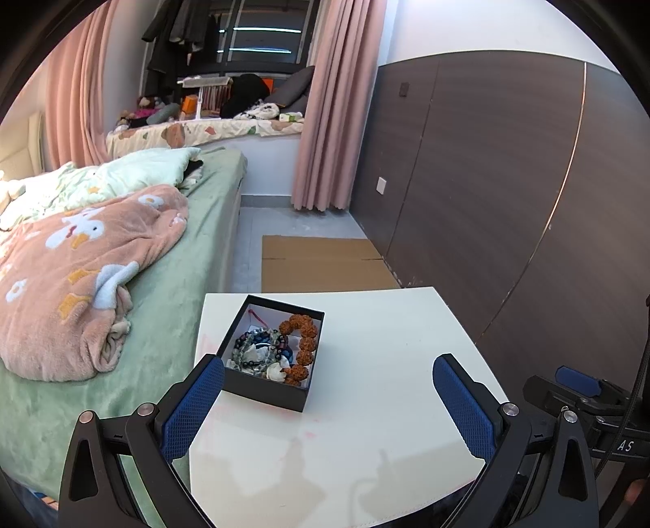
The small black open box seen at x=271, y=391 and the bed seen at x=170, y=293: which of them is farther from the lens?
The bed.
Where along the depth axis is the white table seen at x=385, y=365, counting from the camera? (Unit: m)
0.33 m.
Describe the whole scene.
A white table stands in the foreground with an open dark box of beaded items on it, and the gripper's jaws with blue pads reach in from the bottom. To the left is a bed with green bedding and a pink blanket, and to the right is a dark panelled surface. At the back, pink curtains frame a window with a ledge holding clothes and other items, and flattened cardboard lies on the floor.
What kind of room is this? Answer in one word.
Bedroom
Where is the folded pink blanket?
The pink blanket is on top of the bed.
